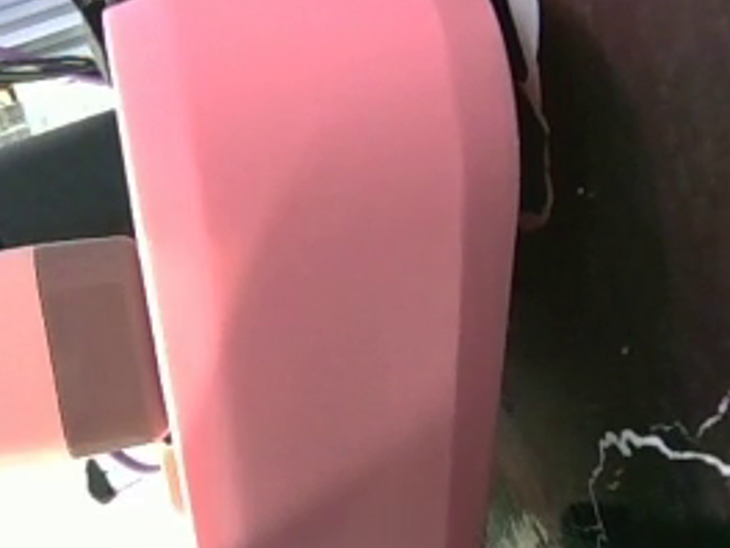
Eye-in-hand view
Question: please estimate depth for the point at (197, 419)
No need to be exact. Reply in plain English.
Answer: The estimated depth of the point at (197, 419) from the camera is 9 centimeters.

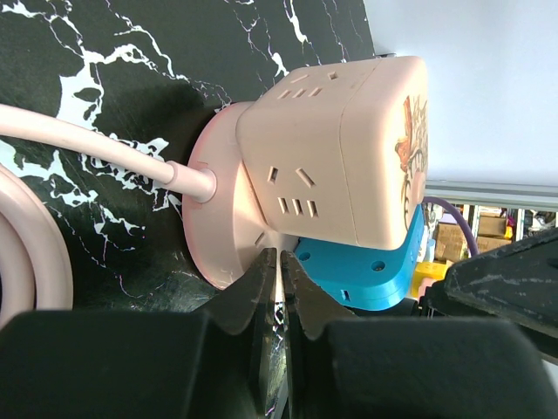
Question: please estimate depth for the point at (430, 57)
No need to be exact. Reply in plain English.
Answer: The estimated depth of the point at (430, 57) from the camera is 40 centimeters.

